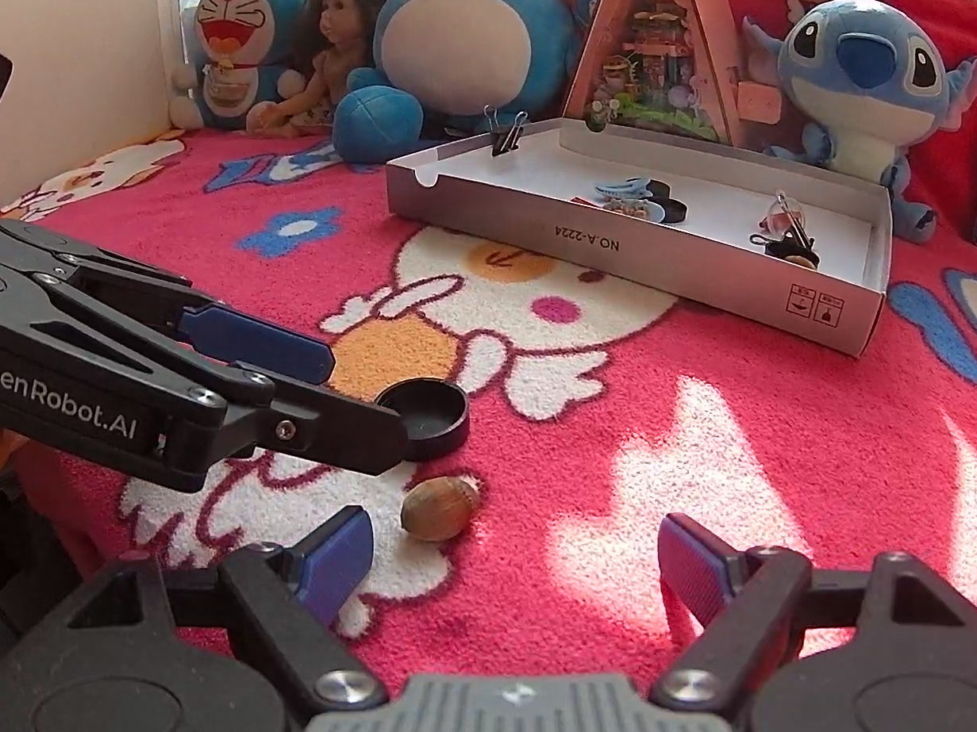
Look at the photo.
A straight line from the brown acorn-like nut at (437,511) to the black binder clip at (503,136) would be thirty-six centimetres long.
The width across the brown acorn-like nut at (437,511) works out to two centimetres.
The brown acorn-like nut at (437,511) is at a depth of sixteen centimetres.
